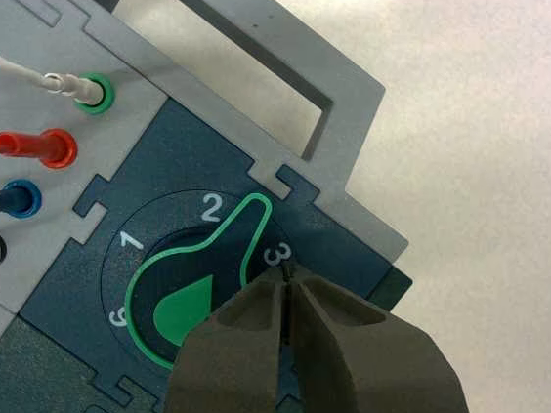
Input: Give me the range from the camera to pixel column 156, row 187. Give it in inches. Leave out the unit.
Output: 5.3
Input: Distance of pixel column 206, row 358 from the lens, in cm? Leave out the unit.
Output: 7.4
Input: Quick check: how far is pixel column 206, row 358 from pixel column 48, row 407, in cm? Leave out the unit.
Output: 10.5
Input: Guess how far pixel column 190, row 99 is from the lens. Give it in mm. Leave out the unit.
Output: 131
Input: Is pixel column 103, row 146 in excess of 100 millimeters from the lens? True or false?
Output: True.
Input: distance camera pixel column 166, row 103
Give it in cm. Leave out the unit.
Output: 13.1
